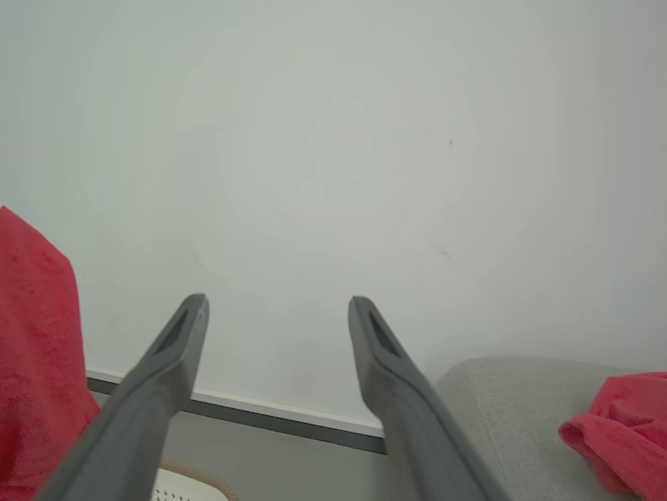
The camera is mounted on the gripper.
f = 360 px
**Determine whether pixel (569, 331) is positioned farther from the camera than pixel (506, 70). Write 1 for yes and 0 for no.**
1

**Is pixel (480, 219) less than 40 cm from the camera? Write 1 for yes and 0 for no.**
0

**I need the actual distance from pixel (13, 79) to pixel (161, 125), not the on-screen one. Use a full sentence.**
Measured point to point, pixel (13, 79) and pixel (161, 125) are 30.6 cm apart.

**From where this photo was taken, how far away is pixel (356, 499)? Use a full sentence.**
Seen from the camera, pixel (356, 499) lies at a depth of 60.0 cm.

